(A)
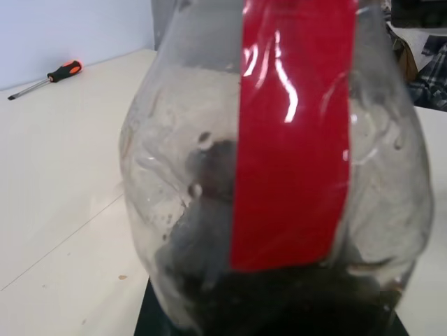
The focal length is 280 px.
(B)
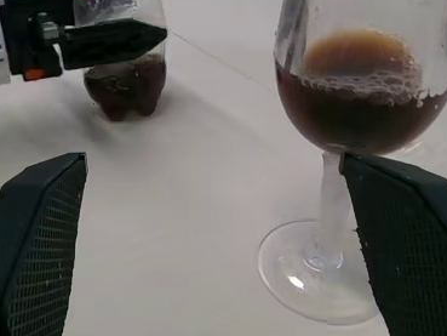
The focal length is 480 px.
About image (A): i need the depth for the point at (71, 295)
Roughly 21.3 cm.
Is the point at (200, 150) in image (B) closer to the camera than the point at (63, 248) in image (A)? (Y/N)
N.
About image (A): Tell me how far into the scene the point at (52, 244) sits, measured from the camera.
Roughly 24.8 cm.
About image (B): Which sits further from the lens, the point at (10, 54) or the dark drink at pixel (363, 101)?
The point at (10, 54).
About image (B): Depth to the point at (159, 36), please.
Roughly 33.7 cm.
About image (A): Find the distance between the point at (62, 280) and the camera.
Roughly 22.2 cm.
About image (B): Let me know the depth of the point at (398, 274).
Roughly 8.7 cm.
